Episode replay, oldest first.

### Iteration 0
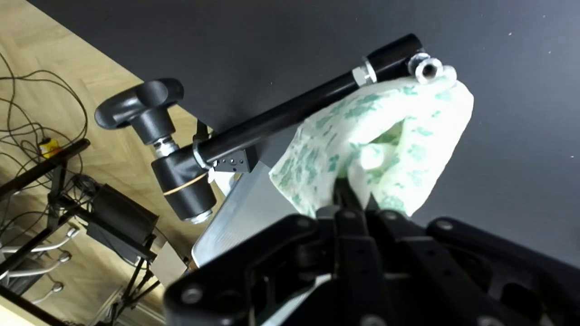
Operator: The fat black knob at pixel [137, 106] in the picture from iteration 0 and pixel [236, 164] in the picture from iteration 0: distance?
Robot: 27.2 centimetres
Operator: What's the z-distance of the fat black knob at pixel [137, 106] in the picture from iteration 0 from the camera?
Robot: 25.2 centimetres

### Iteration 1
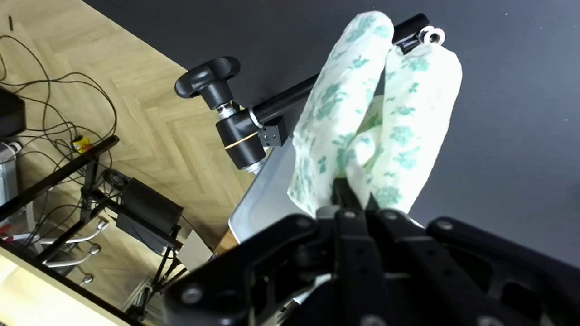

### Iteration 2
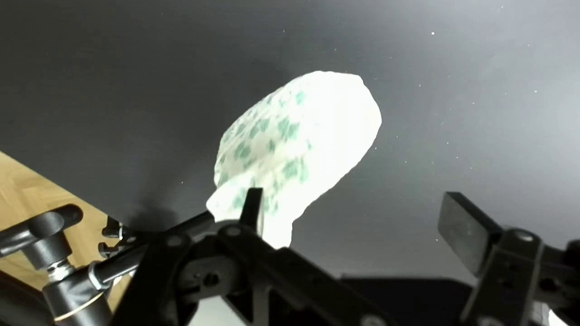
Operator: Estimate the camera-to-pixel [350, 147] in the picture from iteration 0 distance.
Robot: 17.2 centimetres
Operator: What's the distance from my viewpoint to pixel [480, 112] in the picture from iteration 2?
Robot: 41.4 centimetres
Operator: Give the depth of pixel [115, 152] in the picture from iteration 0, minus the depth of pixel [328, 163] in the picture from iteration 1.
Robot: 160.4 centimetres
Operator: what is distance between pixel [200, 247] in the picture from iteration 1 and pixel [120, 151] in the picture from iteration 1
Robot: 76.2 centimetres
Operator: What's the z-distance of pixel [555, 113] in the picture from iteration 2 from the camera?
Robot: 40.6 centimetres
